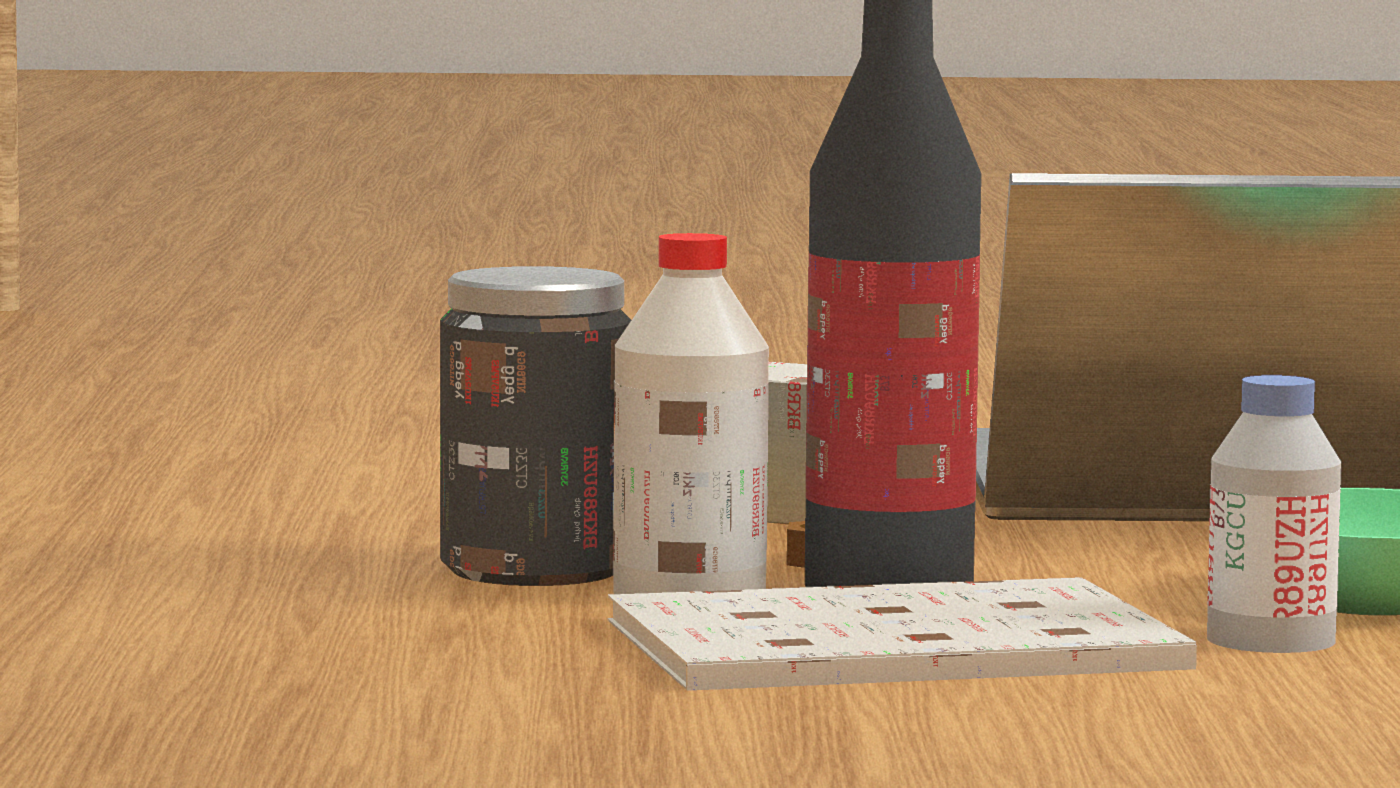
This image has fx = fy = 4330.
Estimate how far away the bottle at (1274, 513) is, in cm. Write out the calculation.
True size ~ 11.5 cm
Edge pixels: (1271, 652), (1278, 376)
Apparent size = sqrt((1278 - 1271)**2 + (652 - 376)**2) = 276 px
Distance = focal length * true size / apparent size = 4330 * 11.5 / 276 = 180.4 cm
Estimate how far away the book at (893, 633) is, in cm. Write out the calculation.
True size ~ 22.0 cm
Edge pixels: (634, 643), (1163, 623)
Apparent size = sqrt((1163 - 634)**2 + (643 - 623)**2) = 529 px
Distance = focal length * true size / apparent size = 4330 * 22.0 / 529 = 180.1 cm
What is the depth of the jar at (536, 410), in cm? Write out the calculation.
True size ~ 14.5 cm
Edge pixels: (536, 266), (536, 585)
Apparent size = 585 - 266 = 319 px
Distance = focal length * true size / apparent size = 4330 * 14.5 / 319 = 196.8 cm
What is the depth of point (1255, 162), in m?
4.105
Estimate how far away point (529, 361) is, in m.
1.912
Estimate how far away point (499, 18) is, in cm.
521.8
